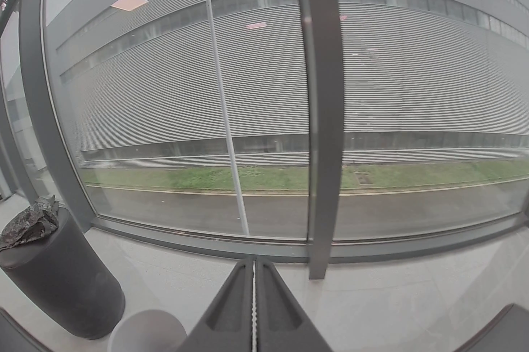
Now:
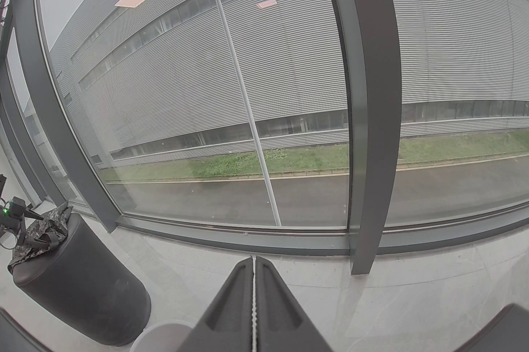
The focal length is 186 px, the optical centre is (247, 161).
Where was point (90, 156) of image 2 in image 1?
[72, 152]
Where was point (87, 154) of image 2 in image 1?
[69, 149]
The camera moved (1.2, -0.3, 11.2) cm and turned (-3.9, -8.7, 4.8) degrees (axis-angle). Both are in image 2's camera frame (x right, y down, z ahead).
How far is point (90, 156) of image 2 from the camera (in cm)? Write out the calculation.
Same point in image 1: (72, 152)
Lens distortion: too large to triangulate
Depth ≈ 93.0 cm
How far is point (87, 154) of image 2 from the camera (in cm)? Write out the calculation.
Same point in image 1: (69, 149)
Lens distortion: too large to triangulate
Depth ≈ 92.3 cm
